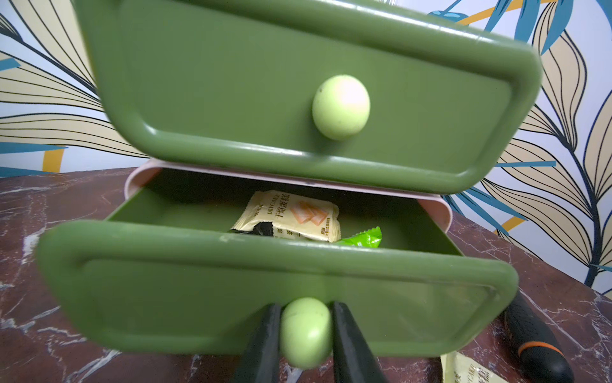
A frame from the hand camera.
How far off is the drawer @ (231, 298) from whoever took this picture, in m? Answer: 0.088 m, roughly.
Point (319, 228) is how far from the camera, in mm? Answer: I'd estimate 146 mm.
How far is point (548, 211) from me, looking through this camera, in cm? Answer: Depth: 40.2 cm.
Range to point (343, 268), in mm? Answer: Point (343, 268) sits about 81 mm away.
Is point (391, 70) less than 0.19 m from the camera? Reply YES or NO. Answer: YES
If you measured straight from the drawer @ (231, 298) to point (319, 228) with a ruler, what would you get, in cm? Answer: Estimated: 7.3 cm.
